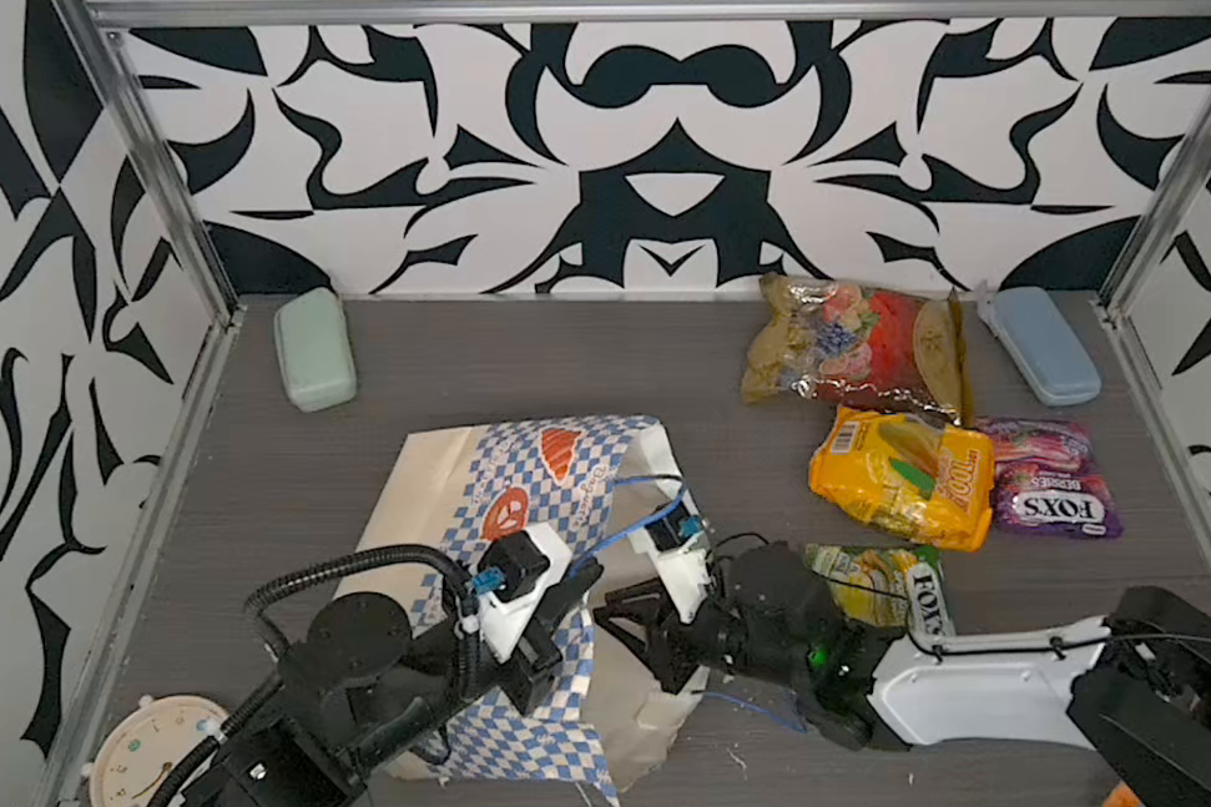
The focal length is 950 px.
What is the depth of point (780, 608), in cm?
67.3
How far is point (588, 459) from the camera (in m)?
0.761
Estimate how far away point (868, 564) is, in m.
0.963
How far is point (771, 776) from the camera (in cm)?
85.8
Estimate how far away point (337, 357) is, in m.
1.127
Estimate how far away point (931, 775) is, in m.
0.852
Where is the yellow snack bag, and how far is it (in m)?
(932, 479), 0.989 m
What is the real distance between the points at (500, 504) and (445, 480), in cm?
8.1
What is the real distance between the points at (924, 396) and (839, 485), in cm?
16.2
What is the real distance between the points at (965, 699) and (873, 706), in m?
0.081
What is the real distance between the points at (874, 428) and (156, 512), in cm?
82.5
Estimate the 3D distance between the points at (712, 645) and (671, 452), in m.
0.173
